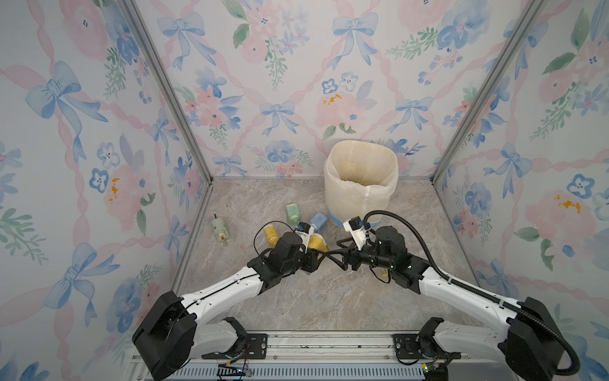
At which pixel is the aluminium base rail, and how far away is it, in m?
(291, 355), 0.749 m
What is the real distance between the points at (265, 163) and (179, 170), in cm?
38.6
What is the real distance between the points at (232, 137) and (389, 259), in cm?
85.0
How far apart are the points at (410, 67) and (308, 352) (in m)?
1.040
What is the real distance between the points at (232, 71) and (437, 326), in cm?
106.4
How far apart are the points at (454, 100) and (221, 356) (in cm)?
124.4
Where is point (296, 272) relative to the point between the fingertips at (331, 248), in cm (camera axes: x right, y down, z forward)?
-11.0, 6.1, -5.6
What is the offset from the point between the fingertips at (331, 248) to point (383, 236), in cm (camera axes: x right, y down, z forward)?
12.1, -6.0, -15.1
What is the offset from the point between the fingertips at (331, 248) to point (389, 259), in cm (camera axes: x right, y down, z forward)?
13.6, 0.1, -15.0
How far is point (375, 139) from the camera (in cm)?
109.9
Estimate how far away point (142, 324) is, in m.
0.437
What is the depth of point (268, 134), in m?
1.069
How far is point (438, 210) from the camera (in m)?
1.108
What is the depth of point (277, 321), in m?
0.808
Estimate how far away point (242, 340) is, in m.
0.656
